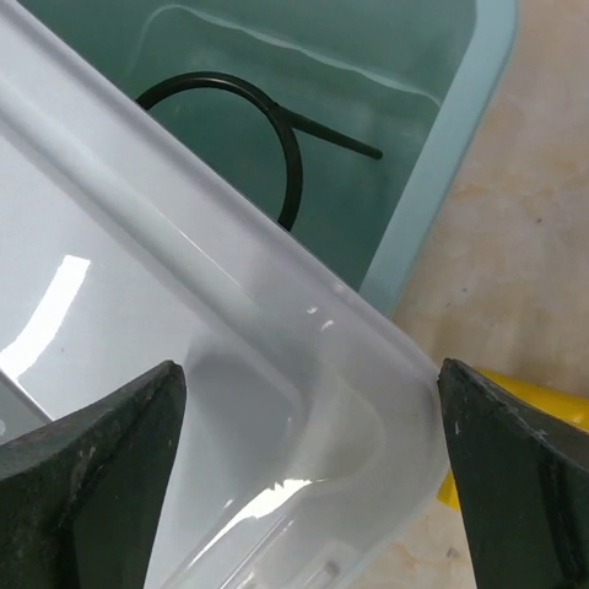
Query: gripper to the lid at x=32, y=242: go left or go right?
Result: left
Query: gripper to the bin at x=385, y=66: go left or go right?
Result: right
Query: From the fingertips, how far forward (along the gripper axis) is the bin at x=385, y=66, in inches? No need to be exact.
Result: 6 inches
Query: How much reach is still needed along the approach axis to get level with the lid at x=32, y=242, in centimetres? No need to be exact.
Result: 4 centimetres
